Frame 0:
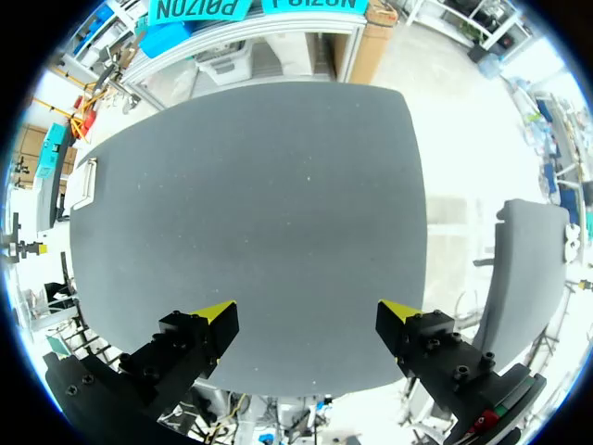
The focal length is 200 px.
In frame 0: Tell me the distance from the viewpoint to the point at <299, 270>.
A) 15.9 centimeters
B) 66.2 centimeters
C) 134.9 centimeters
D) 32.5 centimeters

D)

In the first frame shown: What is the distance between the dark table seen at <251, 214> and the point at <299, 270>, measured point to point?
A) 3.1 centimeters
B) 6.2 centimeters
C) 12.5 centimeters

C)

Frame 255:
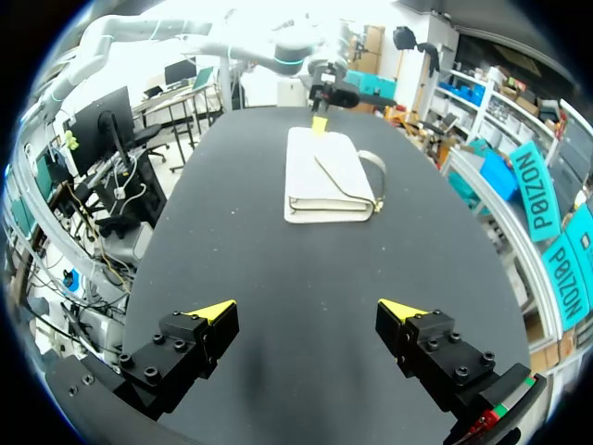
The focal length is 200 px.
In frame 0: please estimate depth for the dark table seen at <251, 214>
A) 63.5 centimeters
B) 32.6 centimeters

B)

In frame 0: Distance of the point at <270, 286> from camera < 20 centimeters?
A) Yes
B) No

B)

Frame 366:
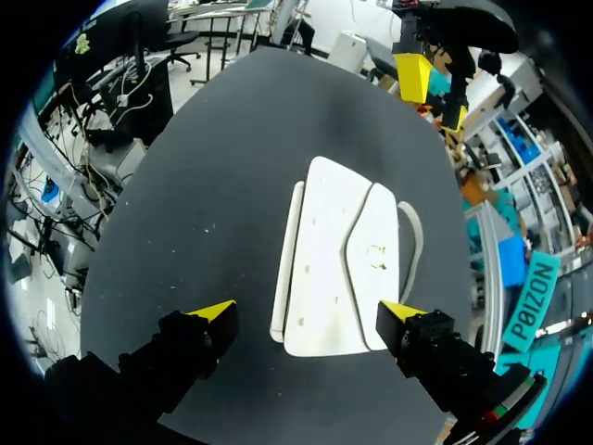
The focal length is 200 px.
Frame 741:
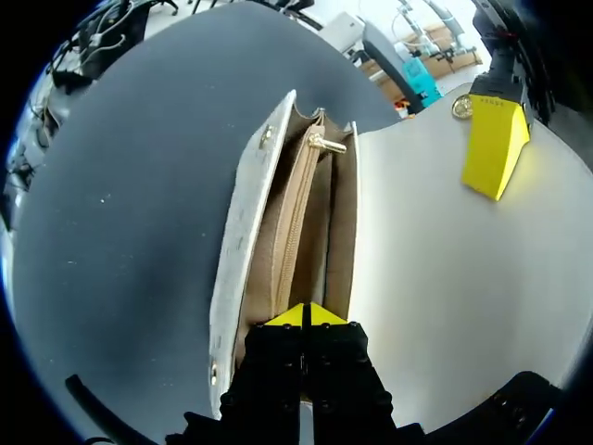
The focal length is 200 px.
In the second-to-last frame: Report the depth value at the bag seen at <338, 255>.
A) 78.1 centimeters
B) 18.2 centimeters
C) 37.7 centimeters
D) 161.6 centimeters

B)

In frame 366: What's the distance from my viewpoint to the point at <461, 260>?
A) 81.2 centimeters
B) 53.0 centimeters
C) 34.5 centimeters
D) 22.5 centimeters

C)

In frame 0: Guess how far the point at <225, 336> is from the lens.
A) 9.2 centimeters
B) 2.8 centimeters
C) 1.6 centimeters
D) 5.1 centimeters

A)

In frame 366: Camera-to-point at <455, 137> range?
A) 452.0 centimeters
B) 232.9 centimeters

B)

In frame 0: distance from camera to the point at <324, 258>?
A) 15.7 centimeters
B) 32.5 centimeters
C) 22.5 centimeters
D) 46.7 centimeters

B)

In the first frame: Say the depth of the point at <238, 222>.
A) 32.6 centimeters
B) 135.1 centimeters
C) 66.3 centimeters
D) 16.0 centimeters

A)

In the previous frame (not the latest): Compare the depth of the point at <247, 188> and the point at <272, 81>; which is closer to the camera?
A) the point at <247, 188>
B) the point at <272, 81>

A)

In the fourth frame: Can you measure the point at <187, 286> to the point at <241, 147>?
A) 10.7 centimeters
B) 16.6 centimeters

B)

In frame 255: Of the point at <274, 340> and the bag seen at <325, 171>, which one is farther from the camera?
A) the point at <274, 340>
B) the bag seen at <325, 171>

B)

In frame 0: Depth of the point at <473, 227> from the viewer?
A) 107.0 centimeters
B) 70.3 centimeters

A)

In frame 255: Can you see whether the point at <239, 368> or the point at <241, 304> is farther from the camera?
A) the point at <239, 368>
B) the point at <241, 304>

B)

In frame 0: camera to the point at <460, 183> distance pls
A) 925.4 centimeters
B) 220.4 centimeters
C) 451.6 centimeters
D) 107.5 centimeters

D)

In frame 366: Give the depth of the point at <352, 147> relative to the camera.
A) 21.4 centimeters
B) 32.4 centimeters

B)

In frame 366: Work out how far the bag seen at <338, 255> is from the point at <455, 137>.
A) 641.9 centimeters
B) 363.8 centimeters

B)

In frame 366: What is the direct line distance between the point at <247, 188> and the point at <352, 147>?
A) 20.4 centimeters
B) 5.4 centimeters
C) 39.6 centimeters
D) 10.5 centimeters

A)

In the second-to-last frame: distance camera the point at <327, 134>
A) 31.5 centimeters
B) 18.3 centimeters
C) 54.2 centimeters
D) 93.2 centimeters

A)

